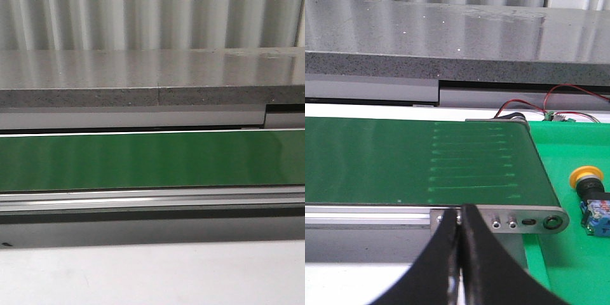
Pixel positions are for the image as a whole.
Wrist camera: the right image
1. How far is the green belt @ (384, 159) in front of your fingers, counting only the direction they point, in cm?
approximately 18.8 centimetres
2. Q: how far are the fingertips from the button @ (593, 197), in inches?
approximately 10.2 inches
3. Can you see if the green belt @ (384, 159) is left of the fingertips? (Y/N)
Y
